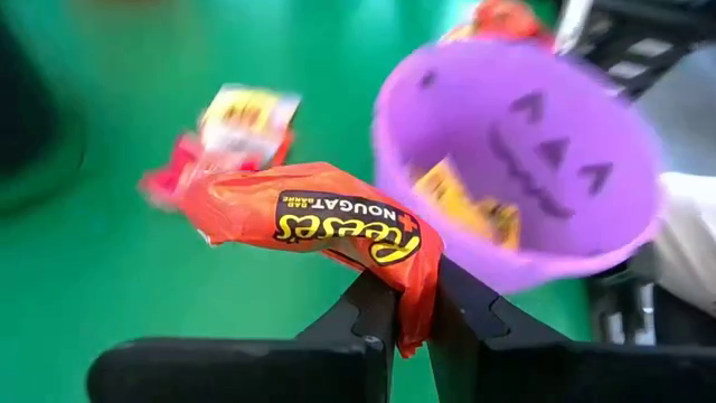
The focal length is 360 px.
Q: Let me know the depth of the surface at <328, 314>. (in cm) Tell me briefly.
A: It's roughly 6.7 centimetres from the lens.
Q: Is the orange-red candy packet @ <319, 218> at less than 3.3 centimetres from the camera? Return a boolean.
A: false
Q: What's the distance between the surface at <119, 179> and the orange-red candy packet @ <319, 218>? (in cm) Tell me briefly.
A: That's roughly 30.7 centimetres.
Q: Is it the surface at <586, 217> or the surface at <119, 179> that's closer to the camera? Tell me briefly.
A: The surface at <586, 217>.
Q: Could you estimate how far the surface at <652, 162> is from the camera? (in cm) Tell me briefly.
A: Depth: 22.2 centimetres.
